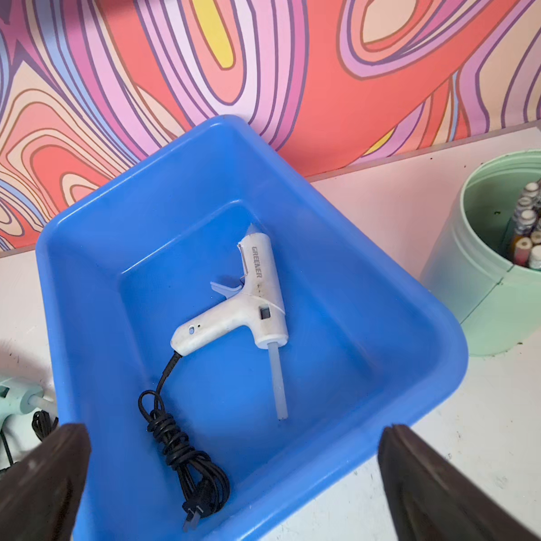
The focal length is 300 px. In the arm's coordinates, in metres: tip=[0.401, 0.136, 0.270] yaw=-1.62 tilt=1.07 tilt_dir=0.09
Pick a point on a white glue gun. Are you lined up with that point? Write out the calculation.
White glue gun: at (252, 307)
Spot straight below the gripper: (290, 467)
Gap right in the picture ≈ -0.041 m
Gap up in the picture ≈ 0.155 m
Picture right, in the arm's axes = (cos(yaw), sin(yaw)) = (cos(-1.62), sin(-1.62)) = (-0.049, -0.999)
Picture up, in the arm's axes = (-sin(yaw), cos(yaw)) = (0.999, -0.049)
Move = gap right · picture right + gap up · picture up = -0.041 · (-0.049, -0.999) + 0.155 · (0.999, -0.049) = (0.157, 0.033) m
New position = tip + move = (0.401, 0.136) + (0.157, 0.033) = (0.558, 0.169) m
Distance to move = √(0.157² + 0.033²) = 0.160 m
Lined up (within 0.02 m)? 0.160 ≥ 0.02, so no
